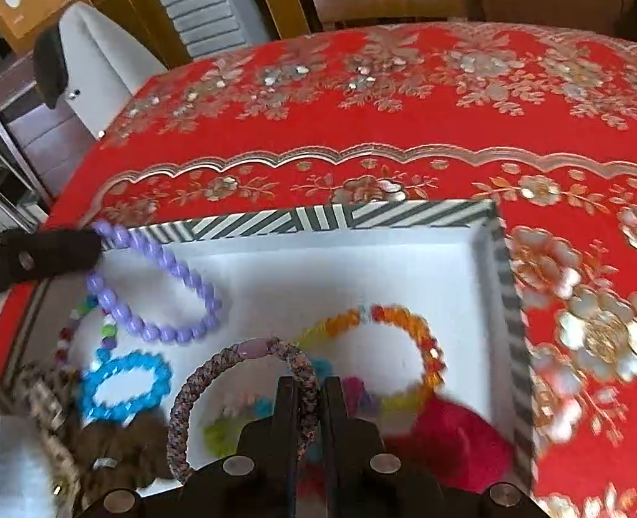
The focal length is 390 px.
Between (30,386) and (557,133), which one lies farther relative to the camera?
(557,133)

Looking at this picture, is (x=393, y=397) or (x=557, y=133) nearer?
(x=393, y=397)

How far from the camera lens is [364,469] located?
7.5cm

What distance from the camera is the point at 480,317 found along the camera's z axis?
0.18 m

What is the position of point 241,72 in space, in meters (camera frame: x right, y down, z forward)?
(-0.089, -0.227, 0.420)

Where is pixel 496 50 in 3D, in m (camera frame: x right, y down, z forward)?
(0.189, -0.225, 0.335)

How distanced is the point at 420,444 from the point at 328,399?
5.8cm

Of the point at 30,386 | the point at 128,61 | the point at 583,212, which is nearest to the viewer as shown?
the point at 30,386

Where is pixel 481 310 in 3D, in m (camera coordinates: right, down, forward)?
(0.085, 0.025, 0.186)

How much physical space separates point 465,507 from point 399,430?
0.337 feet

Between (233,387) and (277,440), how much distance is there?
4.69 inches

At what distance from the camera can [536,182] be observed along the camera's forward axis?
0.752 feet

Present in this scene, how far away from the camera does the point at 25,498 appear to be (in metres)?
0.15

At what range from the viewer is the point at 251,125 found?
34.1 centimetres

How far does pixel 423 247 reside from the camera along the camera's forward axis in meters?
0.22

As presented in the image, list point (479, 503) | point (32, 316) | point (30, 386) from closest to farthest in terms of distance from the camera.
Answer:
point (479, 503), point (30, 386), point (32, 316)

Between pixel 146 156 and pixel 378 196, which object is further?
pixel 146 156

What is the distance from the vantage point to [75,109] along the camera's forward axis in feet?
2.29

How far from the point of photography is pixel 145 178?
0.34 m

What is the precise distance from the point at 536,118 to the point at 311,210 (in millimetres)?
210

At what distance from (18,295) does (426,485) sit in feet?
1.35

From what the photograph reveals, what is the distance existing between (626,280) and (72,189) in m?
0.53

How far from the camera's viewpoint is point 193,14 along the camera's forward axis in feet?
2.74
